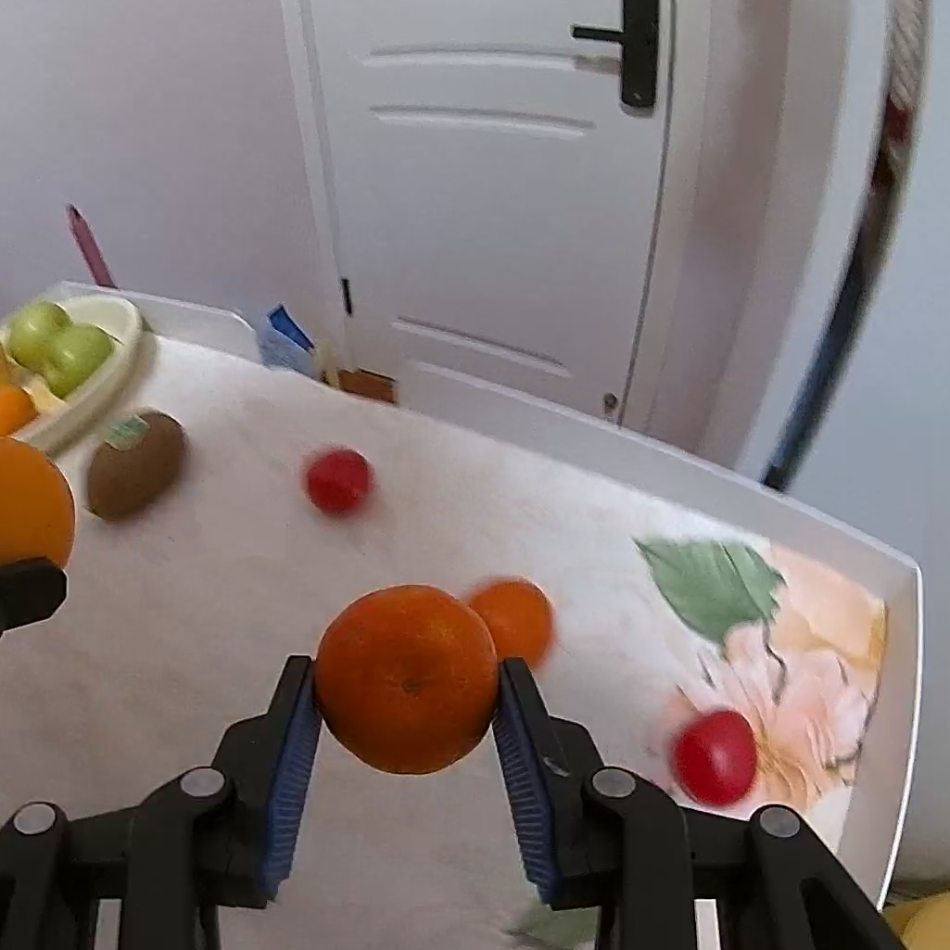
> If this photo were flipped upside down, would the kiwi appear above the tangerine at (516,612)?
No.
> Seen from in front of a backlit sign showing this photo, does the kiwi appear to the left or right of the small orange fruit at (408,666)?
Left.
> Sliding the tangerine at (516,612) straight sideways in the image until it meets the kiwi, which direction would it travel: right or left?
Left.
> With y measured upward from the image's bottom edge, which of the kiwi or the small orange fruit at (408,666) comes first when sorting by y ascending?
The small orange fruit.
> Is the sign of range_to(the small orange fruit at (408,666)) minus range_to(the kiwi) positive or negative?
Negative.
